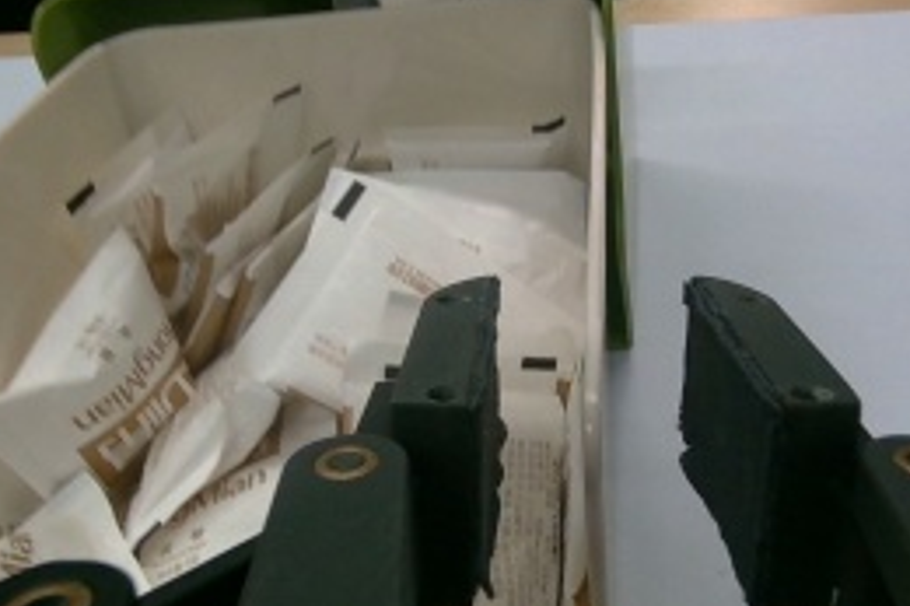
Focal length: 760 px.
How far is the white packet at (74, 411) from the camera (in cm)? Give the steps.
True span ≈ 4.5 cm
Edges: (19, 472), (164, 315)
Apparent span = √((164 − 19)² + (472 − 315)²) = 214 px
Distance = focal length × true span ÷ apparent span = 760 × 4.5 ÷ 214 = 16.0 cm
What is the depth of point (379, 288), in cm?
16.4
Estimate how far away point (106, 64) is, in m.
0.19
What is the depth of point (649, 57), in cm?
40.6
